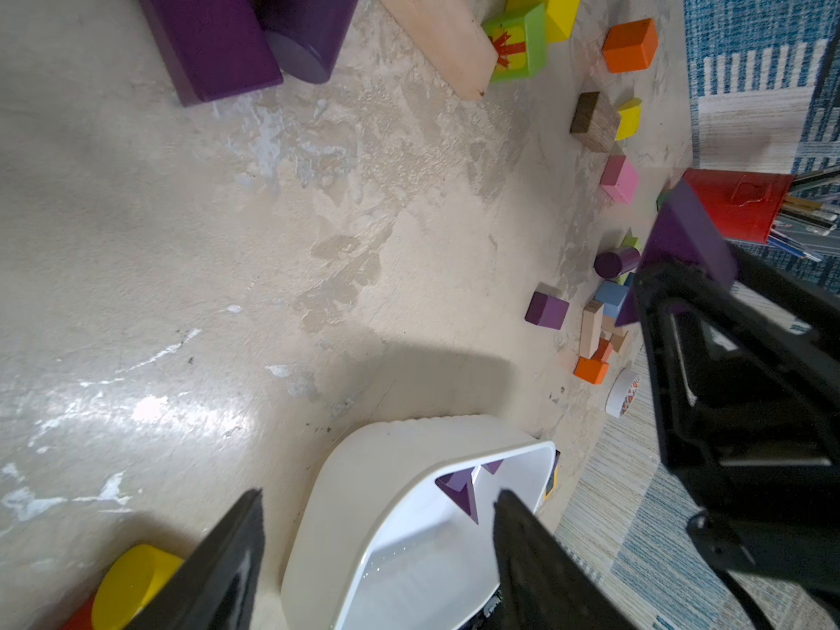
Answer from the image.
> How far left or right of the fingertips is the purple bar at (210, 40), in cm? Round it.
left 5
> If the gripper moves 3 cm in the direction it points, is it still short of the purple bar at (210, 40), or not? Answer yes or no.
Yes
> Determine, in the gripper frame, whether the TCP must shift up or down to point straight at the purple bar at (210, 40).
up
